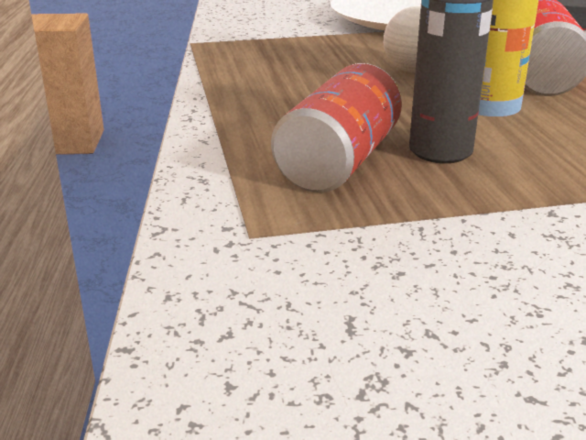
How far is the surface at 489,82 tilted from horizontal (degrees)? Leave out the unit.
90
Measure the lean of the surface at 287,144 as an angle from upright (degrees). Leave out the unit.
0
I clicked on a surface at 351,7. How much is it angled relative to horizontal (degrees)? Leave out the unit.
22
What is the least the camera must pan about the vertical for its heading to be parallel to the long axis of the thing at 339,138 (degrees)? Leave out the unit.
25
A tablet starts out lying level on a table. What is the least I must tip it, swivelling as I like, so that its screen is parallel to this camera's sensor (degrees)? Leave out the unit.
60
